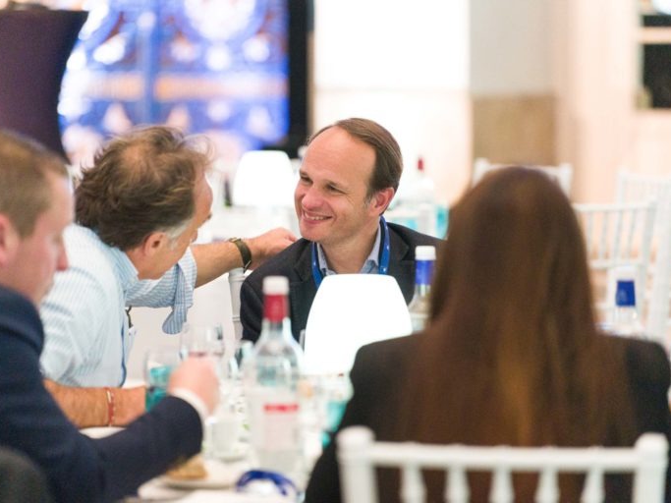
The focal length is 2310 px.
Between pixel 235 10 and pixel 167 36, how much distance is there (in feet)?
1.72

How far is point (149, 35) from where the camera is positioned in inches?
648

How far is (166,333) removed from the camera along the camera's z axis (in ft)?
17.8

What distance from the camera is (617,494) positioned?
2.86 meters

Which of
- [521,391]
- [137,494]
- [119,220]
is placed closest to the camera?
[521,391]

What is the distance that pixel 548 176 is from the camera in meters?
2.77

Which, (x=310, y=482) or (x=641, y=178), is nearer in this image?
(x=310, y=482)

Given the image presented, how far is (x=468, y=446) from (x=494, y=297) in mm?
175

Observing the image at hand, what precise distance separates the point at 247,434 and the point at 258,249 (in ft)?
6.81

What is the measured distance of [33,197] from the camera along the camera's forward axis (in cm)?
293

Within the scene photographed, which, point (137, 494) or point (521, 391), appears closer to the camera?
point (521, 391)

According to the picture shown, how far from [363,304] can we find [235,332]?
1991 mm

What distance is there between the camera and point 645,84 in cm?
1548

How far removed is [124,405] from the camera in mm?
3930

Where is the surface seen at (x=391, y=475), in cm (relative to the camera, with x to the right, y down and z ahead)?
(7, 26, 273)

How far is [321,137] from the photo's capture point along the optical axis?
5.78 m

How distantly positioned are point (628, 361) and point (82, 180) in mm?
1822

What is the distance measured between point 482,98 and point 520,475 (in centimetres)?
1354

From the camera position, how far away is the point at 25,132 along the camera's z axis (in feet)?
26.6

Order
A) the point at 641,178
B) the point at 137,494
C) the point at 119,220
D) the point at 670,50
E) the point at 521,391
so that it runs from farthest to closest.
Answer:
the point at 670,50
the point at 641,178
the point at 119,220
the point at 137,494
the point at 521,391

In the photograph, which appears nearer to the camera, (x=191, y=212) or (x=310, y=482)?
(x=310, y=482)

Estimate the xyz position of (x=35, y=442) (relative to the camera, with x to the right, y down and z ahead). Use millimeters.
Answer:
(-364, 232, 2805)

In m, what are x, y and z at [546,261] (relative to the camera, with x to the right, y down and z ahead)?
(0.24, 0.01, 2.67)
